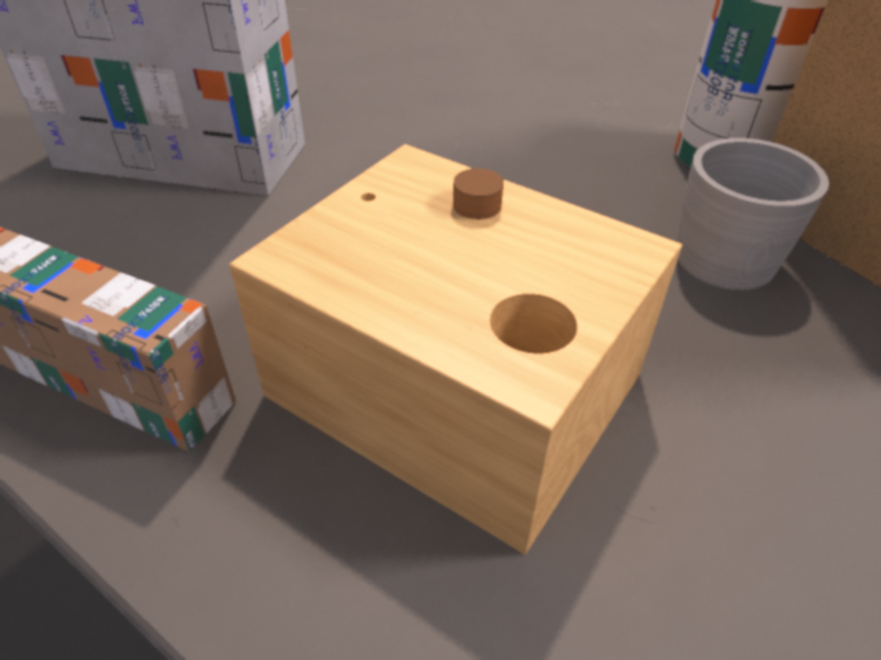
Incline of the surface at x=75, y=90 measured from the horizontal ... 90 deg
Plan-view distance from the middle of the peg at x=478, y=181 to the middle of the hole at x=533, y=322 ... 73 millimetres
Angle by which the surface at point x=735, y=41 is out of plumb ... 0 deg
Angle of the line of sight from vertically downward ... 46 deg
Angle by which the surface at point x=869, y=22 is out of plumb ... 0 deg
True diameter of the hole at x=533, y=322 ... 30 millimetres
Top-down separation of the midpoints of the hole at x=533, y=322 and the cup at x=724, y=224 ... 188 millimetres
